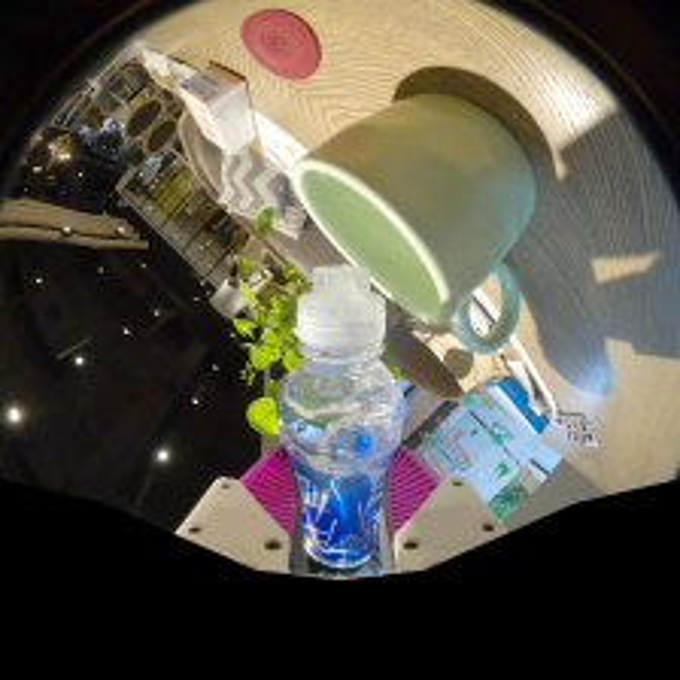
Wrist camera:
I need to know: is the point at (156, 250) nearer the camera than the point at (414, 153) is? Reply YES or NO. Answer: NO.
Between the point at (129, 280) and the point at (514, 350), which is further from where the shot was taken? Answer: The point at (129, 280), it's more distant.
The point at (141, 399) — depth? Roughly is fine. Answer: About 2.5 metres.
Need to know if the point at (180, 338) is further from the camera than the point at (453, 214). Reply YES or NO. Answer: YES.
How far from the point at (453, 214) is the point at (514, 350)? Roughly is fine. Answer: The distance is about 0.2 metres.
